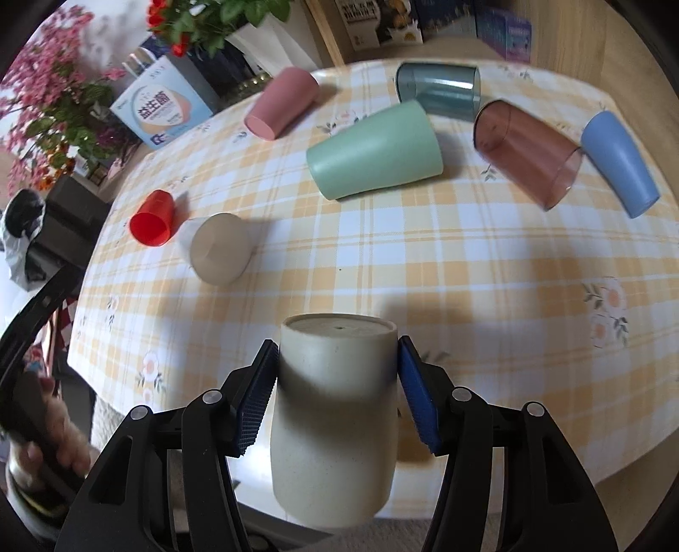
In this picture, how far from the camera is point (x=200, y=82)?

about 17.6 inches

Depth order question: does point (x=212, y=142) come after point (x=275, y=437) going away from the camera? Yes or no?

yes

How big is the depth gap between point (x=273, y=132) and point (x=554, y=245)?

about 5.4 inches

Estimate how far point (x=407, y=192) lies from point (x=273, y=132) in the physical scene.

about 7.9 inches

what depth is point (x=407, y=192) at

about 8.6 inches

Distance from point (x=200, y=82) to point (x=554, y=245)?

about 29.9 inches

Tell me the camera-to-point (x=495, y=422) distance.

about 2.5 inches

